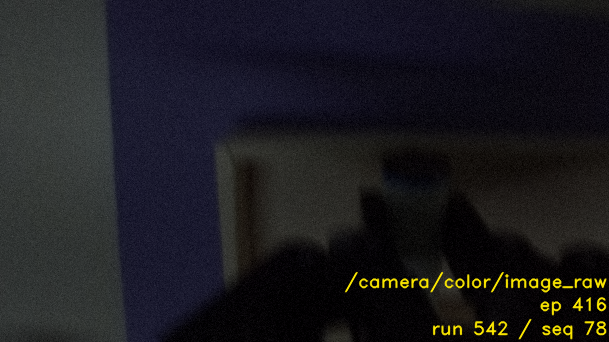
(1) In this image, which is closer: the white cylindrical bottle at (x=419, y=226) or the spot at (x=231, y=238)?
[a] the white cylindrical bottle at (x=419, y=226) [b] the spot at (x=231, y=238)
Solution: a
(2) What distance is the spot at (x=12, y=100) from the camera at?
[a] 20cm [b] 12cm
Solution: a
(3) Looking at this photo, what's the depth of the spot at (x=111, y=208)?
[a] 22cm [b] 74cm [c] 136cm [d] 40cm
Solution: a
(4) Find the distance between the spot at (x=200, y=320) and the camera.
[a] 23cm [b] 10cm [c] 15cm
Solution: b
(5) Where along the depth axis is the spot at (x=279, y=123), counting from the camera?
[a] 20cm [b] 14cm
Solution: a
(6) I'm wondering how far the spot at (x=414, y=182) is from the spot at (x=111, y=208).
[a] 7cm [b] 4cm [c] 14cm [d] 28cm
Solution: c
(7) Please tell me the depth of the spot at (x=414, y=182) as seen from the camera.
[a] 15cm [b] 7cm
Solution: a
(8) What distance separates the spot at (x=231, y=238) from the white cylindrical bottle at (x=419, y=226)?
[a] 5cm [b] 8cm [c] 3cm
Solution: b
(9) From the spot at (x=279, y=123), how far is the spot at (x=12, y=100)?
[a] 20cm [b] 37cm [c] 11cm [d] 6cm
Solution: c
